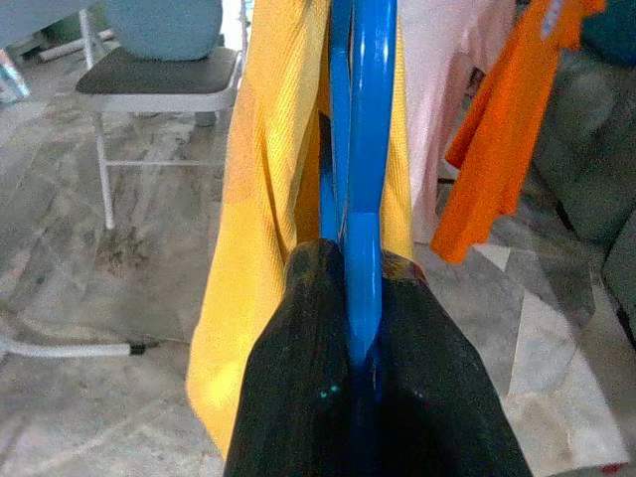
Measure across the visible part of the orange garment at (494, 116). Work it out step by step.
Physical span ≈ 14.6 cm
Edges: (471, 106), (537, 136)
Apparent span = √((537 − 471)² + (136 − 106)²) = 72 px
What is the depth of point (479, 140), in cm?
77.2
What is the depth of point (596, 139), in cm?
105.1
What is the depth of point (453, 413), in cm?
5.6
